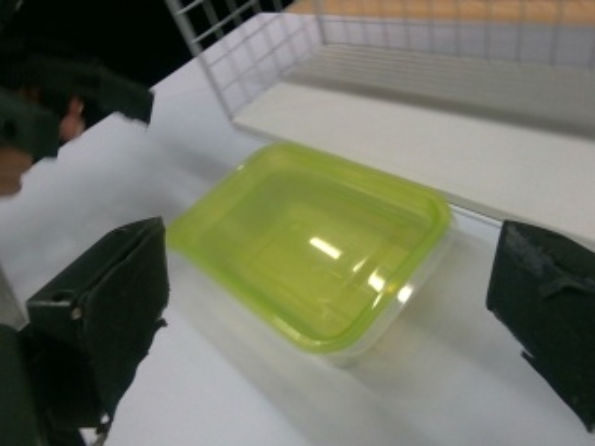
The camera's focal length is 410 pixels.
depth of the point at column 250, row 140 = 40 cm
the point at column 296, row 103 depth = 39 cm
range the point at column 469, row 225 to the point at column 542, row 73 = 15 cm
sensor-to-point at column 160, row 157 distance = 43 cm
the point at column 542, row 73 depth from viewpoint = 31 cm
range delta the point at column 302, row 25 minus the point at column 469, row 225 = 31 cm
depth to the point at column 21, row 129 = 18 cm
